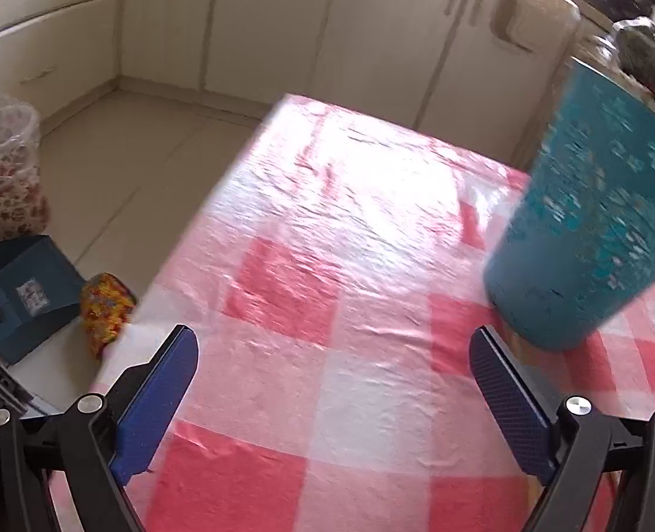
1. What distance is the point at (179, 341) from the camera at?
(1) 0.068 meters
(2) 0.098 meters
2
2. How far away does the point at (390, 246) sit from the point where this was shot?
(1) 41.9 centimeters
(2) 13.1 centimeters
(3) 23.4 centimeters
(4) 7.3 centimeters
3
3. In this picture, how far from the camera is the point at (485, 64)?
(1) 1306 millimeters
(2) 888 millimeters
2
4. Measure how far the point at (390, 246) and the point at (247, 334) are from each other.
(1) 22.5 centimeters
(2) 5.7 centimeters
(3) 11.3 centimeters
3
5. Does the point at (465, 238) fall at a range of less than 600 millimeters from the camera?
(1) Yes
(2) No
1
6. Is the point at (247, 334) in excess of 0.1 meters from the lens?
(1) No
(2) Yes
2
